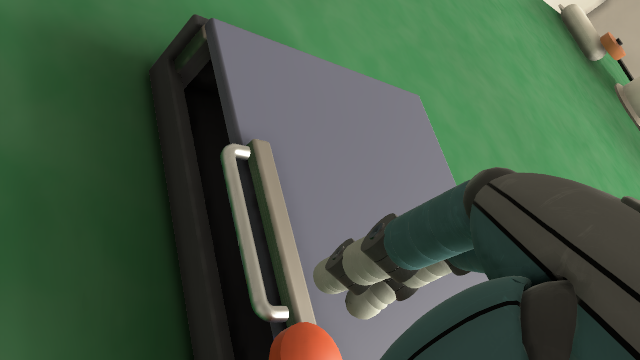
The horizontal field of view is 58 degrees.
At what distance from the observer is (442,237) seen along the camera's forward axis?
0.129 m

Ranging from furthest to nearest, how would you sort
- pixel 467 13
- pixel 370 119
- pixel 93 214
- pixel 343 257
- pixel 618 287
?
pixel 467 13 → pixel 370 119 → pixel 93 214 → pixel 343 257 → pixel 618 287

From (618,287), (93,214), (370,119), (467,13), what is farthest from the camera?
(467,13)

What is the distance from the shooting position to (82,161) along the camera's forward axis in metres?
0.264

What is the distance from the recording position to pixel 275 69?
0.999ft

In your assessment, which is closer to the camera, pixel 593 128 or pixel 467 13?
pixel 467 13

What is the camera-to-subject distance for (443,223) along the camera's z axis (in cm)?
12.8

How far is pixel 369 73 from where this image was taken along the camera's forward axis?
0.506 meters

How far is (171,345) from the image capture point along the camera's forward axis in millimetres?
247

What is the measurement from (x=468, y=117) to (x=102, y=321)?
1.525 feet

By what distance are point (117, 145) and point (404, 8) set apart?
449 millimetres

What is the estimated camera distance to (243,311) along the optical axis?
0.899 ft

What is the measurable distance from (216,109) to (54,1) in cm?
10.0

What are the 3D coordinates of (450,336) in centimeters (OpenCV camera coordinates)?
(1.7, 2.1, 7.7)

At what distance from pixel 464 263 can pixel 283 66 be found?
0.615ft

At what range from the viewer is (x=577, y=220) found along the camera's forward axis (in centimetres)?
8.4

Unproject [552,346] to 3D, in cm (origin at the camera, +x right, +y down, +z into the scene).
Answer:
(2.8, 2.0, 7.1)

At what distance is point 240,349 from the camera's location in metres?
0.262

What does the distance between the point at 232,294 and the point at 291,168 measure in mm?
66

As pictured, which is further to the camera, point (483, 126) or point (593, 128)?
point (593, 128)

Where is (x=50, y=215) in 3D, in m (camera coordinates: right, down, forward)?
(-0.111, 0.015, 0.240)

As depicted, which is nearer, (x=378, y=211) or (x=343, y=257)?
(x=343, y=257)

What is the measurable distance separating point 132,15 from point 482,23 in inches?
24.18
